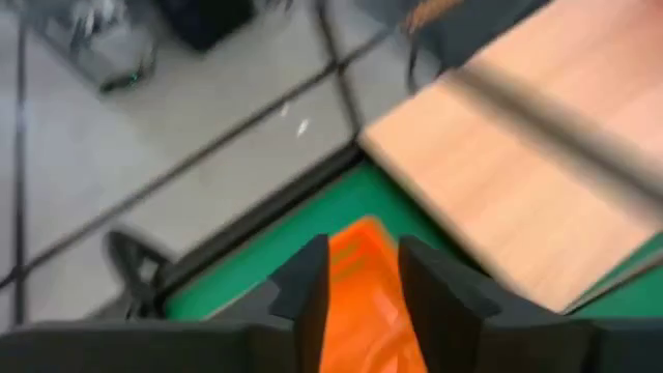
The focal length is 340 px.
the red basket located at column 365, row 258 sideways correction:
Right by 1.4cm.
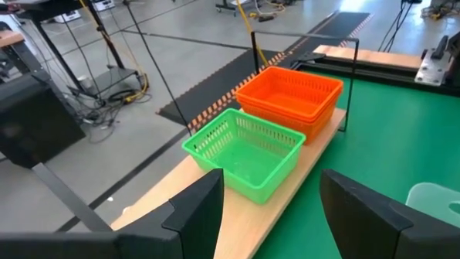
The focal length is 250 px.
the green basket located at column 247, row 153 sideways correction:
Left by 1.4cm.
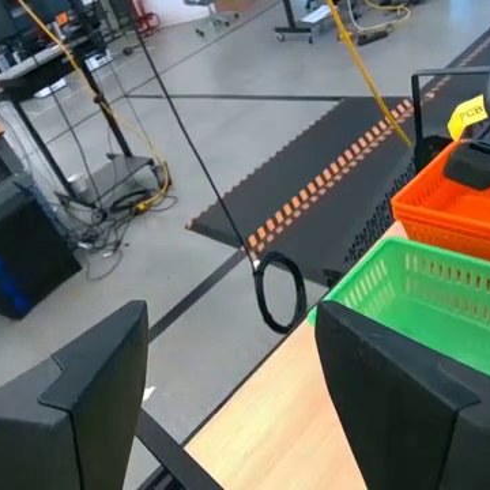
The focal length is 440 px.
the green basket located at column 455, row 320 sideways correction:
Right by 20.1cm.
